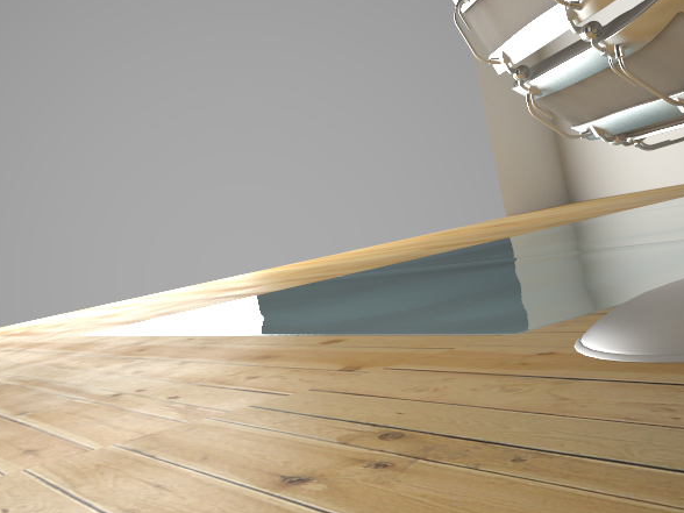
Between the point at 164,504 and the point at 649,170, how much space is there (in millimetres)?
7177

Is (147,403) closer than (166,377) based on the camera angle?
Yes

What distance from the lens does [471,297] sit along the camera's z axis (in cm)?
232

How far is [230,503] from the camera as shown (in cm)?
90

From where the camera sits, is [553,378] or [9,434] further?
[9,434]

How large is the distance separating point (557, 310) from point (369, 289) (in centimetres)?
142

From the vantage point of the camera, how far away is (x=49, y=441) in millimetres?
1429

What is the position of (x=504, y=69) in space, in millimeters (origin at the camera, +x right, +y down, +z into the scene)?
(225, -262, 1465)

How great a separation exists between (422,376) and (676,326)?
33cm

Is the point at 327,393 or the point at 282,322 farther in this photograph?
the point at 282,322

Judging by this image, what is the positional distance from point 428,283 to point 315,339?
93 cm

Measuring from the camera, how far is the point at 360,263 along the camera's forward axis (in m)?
5.09

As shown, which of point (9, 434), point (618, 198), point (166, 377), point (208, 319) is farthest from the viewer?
point (618, 198)

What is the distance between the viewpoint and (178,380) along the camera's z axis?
1.83m

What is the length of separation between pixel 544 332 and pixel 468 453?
68 cm

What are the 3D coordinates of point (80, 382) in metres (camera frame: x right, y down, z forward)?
(-0.55, 0.26, 2.13)

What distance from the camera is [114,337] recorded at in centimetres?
326

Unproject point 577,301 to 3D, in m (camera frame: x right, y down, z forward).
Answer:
(0.41, 0.08, 1.87)

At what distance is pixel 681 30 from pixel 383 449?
0.51 metres

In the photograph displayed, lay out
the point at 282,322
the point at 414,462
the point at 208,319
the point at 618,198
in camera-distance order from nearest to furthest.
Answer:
1. the point at 414,462
2. the point at 282,322
3. the point at 208,319
4. the point at 618,198

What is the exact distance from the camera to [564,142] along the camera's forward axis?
833 cm

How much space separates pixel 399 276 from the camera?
352 centimetres

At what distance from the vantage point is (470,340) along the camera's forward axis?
5.39ft
